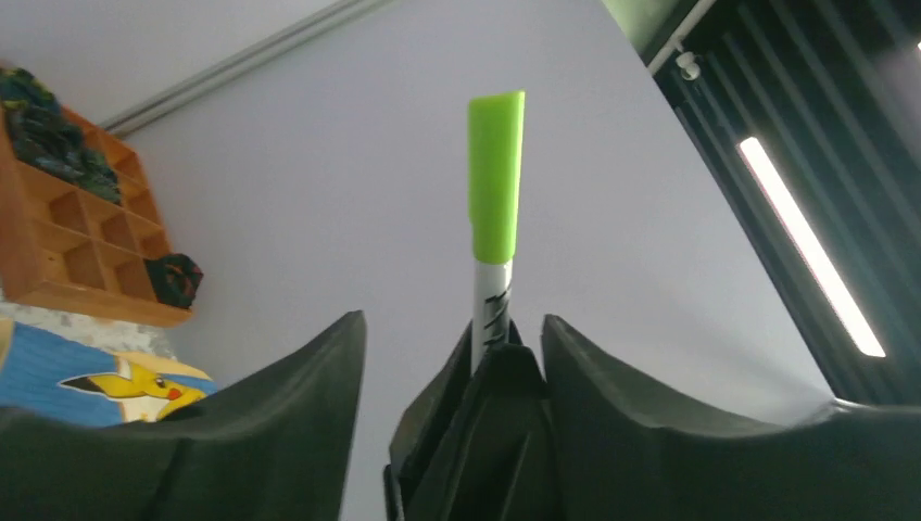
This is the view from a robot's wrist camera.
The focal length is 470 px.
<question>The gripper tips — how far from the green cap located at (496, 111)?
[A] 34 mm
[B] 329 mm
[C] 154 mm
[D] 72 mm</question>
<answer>D</answer>
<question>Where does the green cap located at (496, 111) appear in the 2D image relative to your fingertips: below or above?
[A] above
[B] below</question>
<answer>A</answer>
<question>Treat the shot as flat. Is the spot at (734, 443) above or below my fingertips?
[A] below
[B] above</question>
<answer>A</answer>
